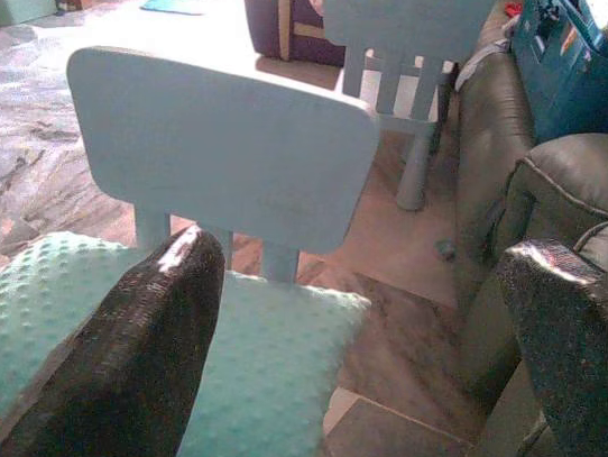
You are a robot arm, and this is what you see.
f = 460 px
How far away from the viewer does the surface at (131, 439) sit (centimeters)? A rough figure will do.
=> ~6 cm
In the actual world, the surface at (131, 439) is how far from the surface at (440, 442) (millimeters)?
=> ~923 mm
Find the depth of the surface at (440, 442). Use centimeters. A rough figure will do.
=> ~86 cm
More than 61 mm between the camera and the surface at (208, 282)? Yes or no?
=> yes
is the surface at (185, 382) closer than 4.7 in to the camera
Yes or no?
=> yes
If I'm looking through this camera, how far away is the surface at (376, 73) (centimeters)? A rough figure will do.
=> ~116 cm
